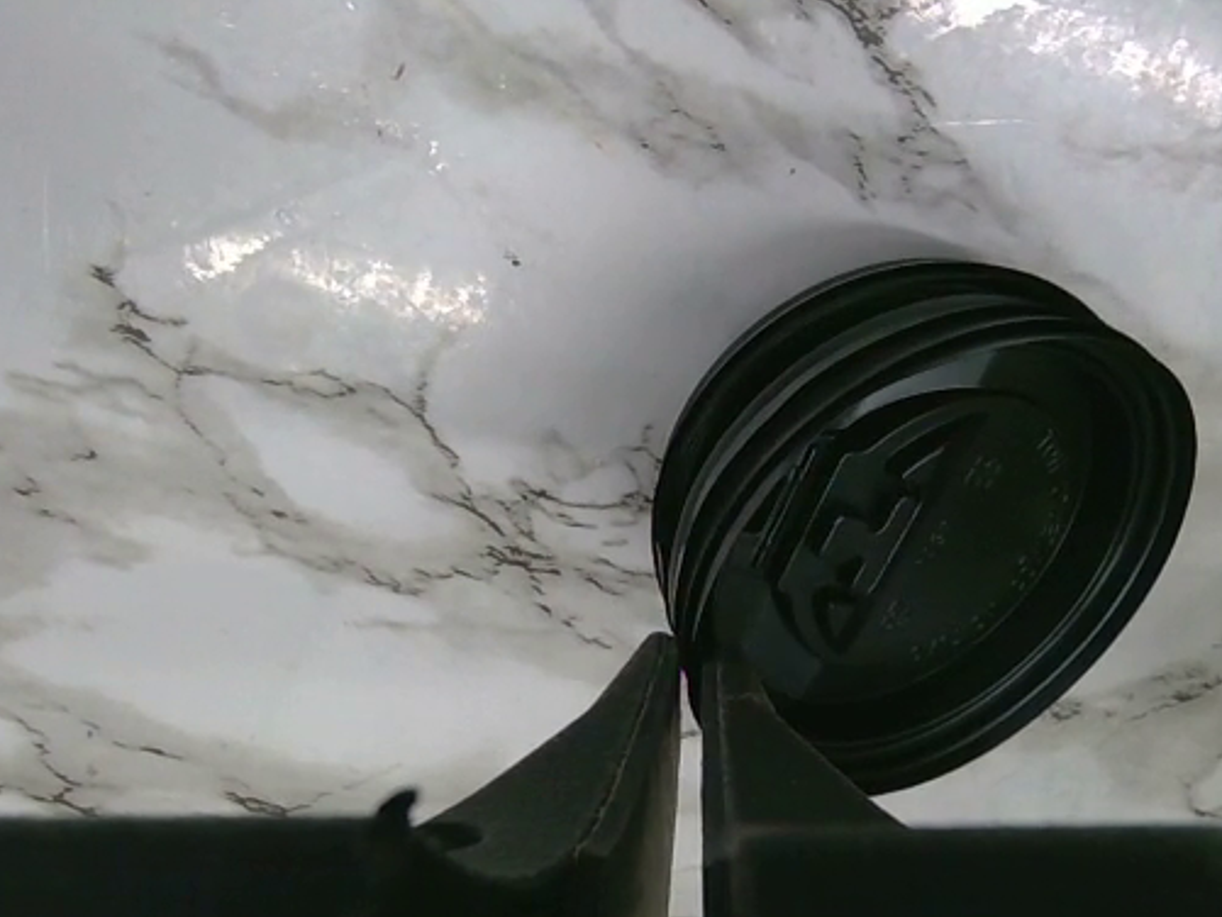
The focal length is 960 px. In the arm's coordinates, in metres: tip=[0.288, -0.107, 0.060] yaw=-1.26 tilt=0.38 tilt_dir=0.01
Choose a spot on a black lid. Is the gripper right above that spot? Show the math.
Black lid: at (925, 486)
Spot straight below the gripper: (682, 581)
Error right in the picture ≈ 0.041 m
Error up in the picture ≈ 0.018 m
Picture right, in the arm's axes = (cos(yaw), sin(yaw)) = (cos(-1.26), sin(-1.26)) = (0.306, -0.952)
Picture up, in the arm's axes = (-sin(yaw), cos(yaw)) = (0.952, 0.306)
Move = error right × picture right + error up × picture up = 0.041 × (0.306, -0.952) + 0.018 × (0.952, 0.306) = (0.030, -0.034) m
Goal = tip + move = (0.288, -0.107) + (0.030, -0.034) = (0.318, -0.141) m
Length of the move = √(0.030² + (-0.034)²) = 0.045 m
Lined up (within 0.02 m)? 0.045 ≥ 0.02, so no
